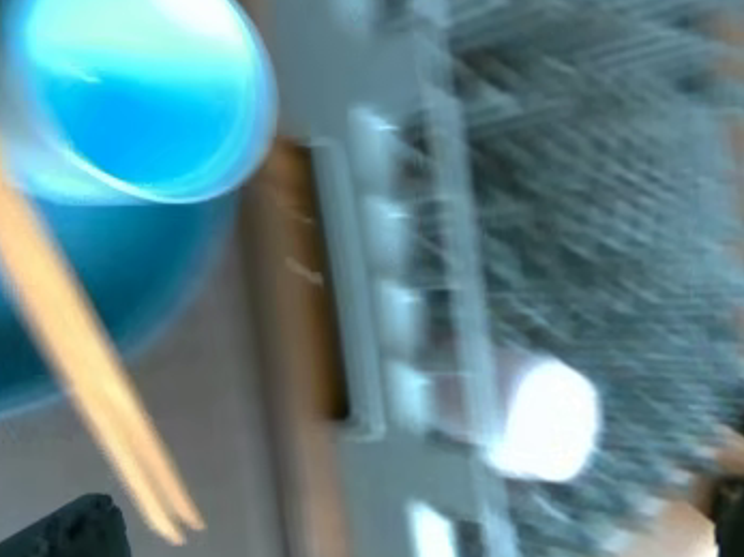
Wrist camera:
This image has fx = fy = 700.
**Say how far the tool tip is from the blue cup. In centimetres, please.**
~21.8 cm

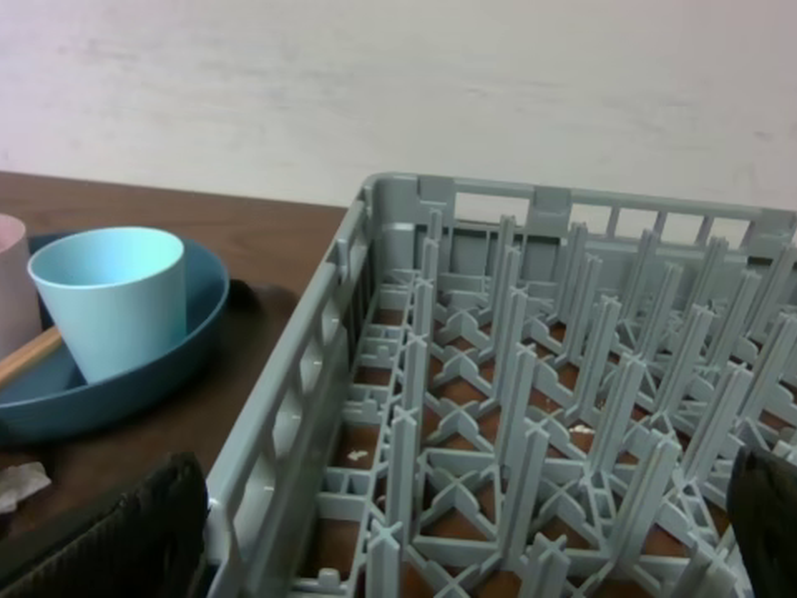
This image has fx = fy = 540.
**Say how far the tool tip is from the blue plate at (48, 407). In centimetres, please.**
~26.1 cm

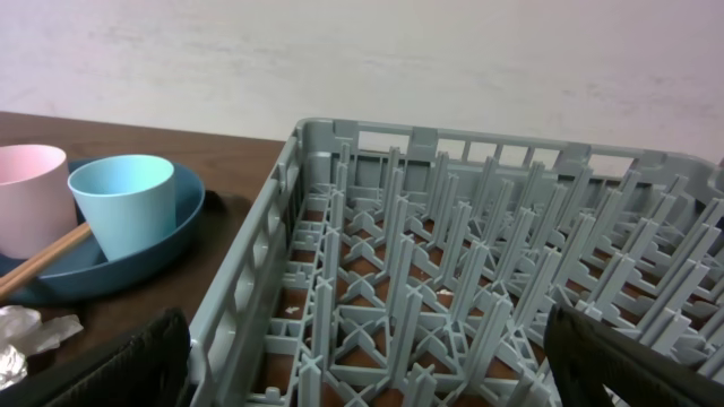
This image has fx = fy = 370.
**Say how far the tool tip is from the blue plate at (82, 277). In centimetres, please.**
~26.1 cm

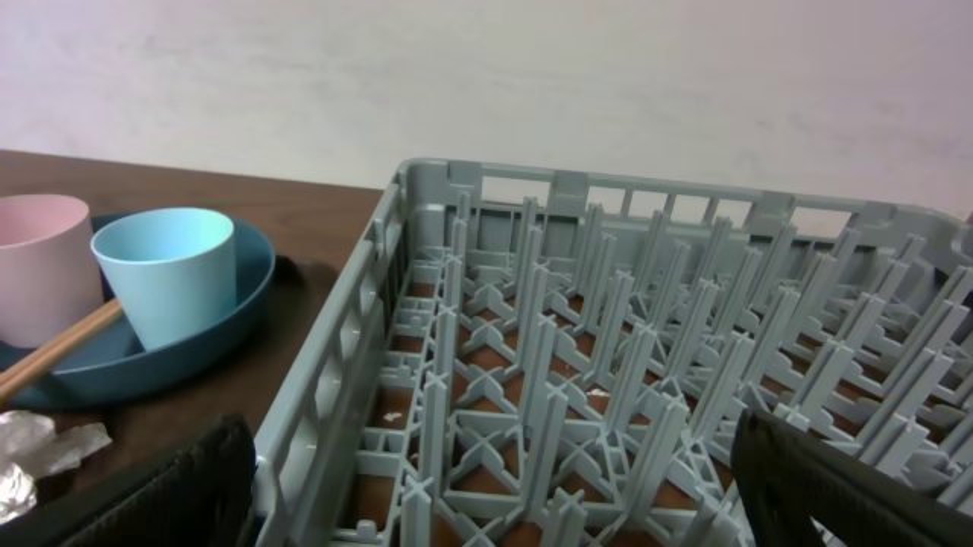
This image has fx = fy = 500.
**Say how far the tool tip is from the blue plate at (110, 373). In centimetres, please.**
~26.1 cm

